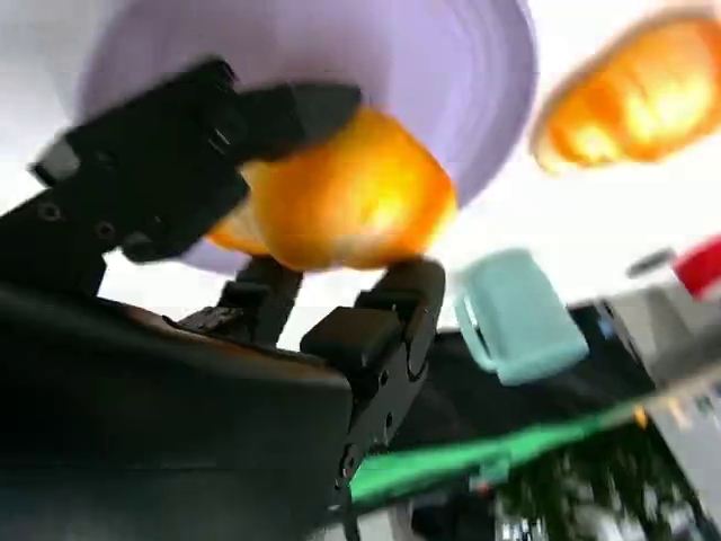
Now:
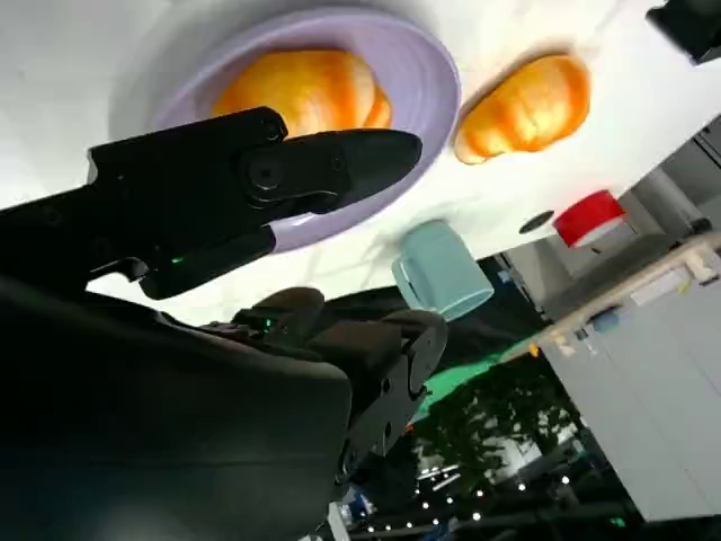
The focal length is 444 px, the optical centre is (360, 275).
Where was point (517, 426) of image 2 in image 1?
[617, 500]
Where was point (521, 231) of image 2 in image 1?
[629, 274]
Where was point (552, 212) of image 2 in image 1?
[672, 251]
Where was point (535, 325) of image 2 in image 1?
[643, 386]
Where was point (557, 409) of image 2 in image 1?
[668, 485]
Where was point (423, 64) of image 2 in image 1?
[486, 21]
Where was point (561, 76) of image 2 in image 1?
[702, 43]
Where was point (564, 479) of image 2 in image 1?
out of view
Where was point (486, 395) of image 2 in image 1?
[578, 458]
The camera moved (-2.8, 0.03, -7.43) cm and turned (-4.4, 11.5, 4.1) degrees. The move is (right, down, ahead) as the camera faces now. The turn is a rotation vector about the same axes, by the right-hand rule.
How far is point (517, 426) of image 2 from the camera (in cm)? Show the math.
In image 1: (617, 500)
Lens distortion: small
With the camera's turn undone = (617, 500) rotated by (4.4, -11.5, -4.1) degrees = (515, 428)
Parallax in x = 515 − 517 = -2 px, too small to triangulate
Depth by eye ≈ 363.3 cm
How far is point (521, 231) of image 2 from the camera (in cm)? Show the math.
In image 1: (629, 274)
Lens distortion: small
With the camera's turn undone = (629, 274) rotated by (4.4, -11.5, -4.1) degrees = (518, 227)
Parallax in y = 227 − 231 = -4 px, too small to triangulate
Depth by eye ≈ 66.8 cm
